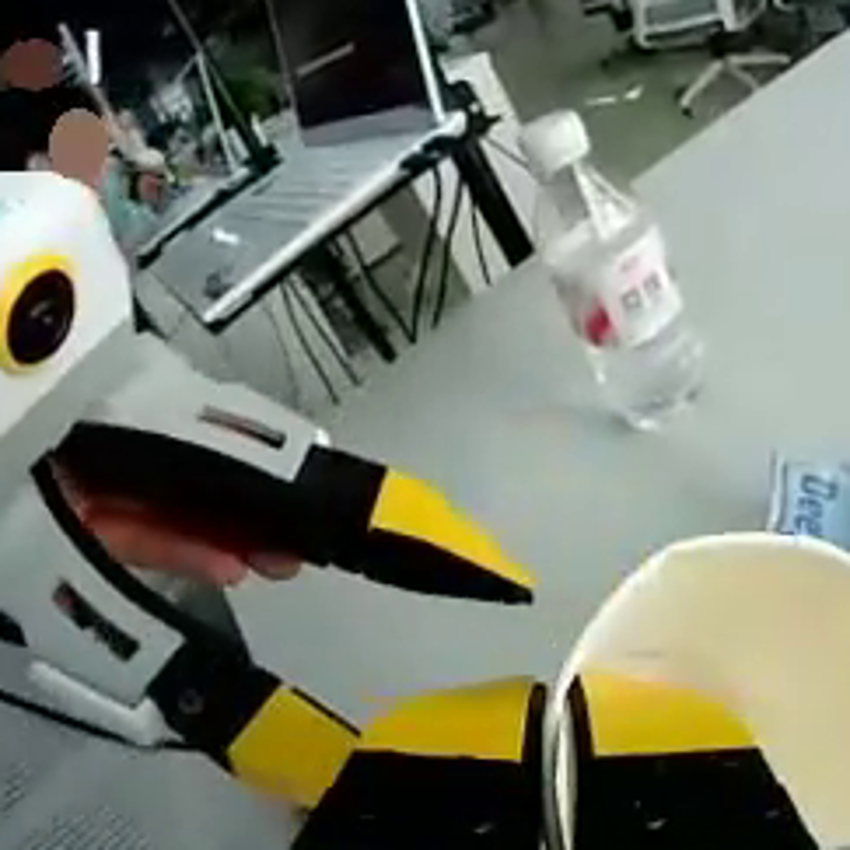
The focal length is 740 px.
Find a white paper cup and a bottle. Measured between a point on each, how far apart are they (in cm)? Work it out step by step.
White paper cup: at (760, 620), depth ≈ 11.3 cm
Bottle: at (596, 236), depth ≈ 33.9 cm
Difference in the image plane ≈ 9.6 cm
Depth difference = 33.9 − 11.3 = 22.6 cm
Total distance = √(difference in the image plane² + depth difference²) = √(9.6² + 22.6²) = 24.6 cm
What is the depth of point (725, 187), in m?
0.616
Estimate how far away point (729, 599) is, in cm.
11.2
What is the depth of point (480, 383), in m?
0.523
